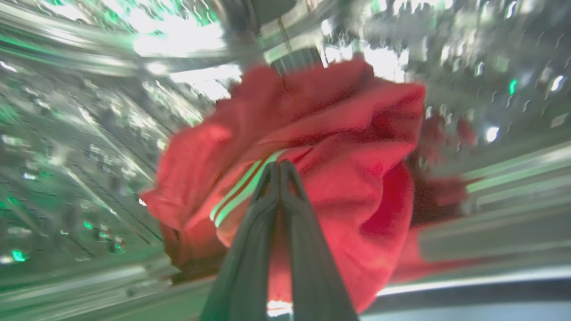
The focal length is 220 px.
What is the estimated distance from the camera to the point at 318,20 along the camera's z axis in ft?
0.928

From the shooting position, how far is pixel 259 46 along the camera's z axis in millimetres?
299

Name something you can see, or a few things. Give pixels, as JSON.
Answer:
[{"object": "red clothes", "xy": [356, 147]}]

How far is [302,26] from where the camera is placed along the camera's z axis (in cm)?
29.0

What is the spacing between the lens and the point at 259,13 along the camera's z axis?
28.7 cm

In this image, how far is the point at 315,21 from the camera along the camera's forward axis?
28.4 centimetres

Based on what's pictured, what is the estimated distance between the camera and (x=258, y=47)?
0.980ft

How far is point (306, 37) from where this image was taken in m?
0.287

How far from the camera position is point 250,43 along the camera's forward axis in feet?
0.984
